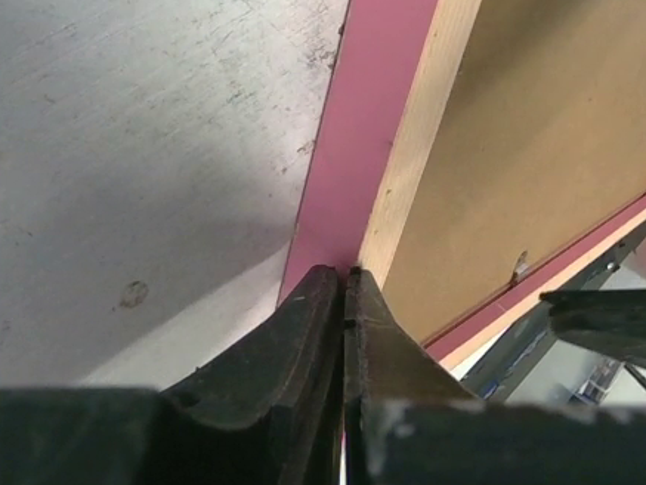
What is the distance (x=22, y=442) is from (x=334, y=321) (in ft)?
0.290

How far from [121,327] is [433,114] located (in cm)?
7.7

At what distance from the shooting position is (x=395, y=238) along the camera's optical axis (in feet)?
0.497

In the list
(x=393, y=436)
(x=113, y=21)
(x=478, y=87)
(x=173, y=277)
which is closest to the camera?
(x=393, y=436)

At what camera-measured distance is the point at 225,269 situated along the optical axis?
0.483 feet

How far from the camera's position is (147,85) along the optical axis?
10.3 centimetres

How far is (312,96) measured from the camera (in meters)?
0.134

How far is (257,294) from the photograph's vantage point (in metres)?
0.163

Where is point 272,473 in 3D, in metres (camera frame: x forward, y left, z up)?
(0.059, 0.004, -0.021)

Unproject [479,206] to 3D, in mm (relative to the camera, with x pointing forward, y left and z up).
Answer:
(209, -52, 12)

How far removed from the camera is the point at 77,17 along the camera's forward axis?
0.291 feet

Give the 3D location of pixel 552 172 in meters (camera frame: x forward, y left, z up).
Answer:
(0.245, -0.091, 0.028)

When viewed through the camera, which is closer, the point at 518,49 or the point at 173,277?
the point at 173,277

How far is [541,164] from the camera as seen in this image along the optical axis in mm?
232

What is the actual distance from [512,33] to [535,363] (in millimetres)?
382

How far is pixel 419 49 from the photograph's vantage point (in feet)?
0.383

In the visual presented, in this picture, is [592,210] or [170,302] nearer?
[170,302]

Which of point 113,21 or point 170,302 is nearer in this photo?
point 113,21

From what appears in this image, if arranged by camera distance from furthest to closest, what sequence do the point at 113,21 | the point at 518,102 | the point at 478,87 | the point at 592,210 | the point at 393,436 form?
the point at 592,210, the point at 518,102, the point at 478,87, the point at 113,21, the point at 393,436

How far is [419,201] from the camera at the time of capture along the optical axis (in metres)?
0.173

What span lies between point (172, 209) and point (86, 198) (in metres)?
0.019

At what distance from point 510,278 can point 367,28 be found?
18.3 cm

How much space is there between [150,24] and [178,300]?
0.208 ft
